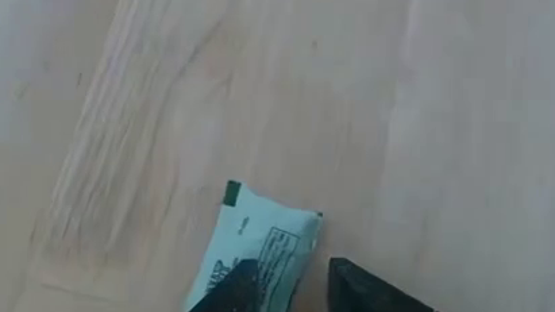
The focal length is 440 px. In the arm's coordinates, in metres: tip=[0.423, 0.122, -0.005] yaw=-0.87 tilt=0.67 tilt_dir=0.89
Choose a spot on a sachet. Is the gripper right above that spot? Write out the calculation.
Sachet: pixel (272, 237)
Where the gripper would land: (291, 271)
Error right in the picture ≈ -0.005 m
Error up in the picture ≈ 0.008 m
Picture right, in the arm's axes = (cos(yaw), sin(yaw)) = (cos(-0.87), sin(-0.87)) = (0.645, -0.764)
Picture up, in the arm's axes = (-sin(yaw), cos(yaw)) = (0.764, 0.645)
Move = error right × picture right + error up × picture up = -0.005 × (0.645, -0.764) + 0.008 × (0.764, 0.645) = (0.003, 0.009) m
New position = tip + move = (0.423, 0.122) + (0.003, 0.009) = (0.426, 0.131) m
Length of the move = √(0.003² + 0.009²) = 0.009 m
Lined up (within 0.02 m)? 0.009 < 0.02, so yes
